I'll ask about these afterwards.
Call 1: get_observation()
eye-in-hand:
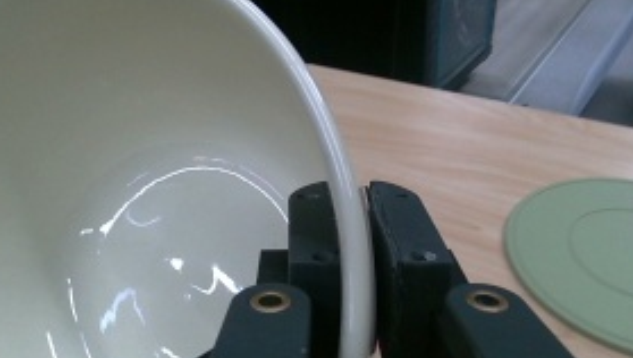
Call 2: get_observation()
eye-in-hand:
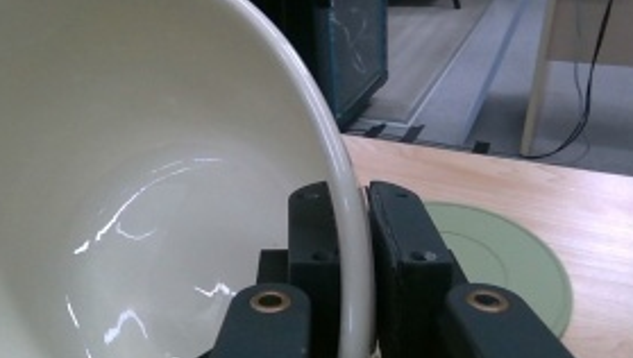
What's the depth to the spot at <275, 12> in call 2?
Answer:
133.6 cm
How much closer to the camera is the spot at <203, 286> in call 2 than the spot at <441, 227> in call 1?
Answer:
19.7 cm
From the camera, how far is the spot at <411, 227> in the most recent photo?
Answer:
8.3 cm
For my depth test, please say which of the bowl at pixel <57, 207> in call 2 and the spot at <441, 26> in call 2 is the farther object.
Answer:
the spot at <441, 26> in call 2
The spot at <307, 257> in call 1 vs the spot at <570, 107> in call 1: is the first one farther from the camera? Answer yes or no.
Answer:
no
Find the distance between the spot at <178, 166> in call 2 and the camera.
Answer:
16.6 cm
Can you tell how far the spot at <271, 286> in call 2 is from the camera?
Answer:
7.4 cm
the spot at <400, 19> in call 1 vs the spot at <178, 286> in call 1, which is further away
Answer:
the spot at <400, 19> in call 1
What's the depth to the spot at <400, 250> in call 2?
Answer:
7.6 cm
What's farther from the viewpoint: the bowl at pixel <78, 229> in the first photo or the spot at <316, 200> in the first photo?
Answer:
the bowl at pixel <78, 229> in the first photo
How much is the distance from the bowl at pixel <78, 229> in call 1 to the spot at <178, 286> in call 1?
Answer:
4.4 cm
